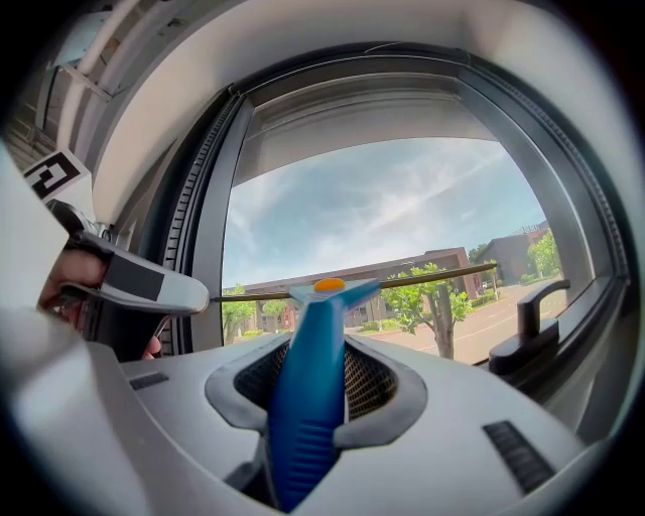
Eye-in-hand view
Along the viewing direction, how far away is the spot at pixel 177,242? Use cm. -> 16.5
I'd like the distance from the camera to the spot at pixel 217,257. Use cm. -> 21.8
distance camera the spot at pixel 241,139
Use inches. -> 11.9
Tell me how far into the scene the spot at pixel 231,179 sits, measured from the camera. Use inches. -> 10.5
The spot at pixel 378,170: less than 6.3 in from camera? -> No.
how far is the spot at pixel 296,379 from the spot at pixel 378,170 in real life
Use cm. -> 42.4
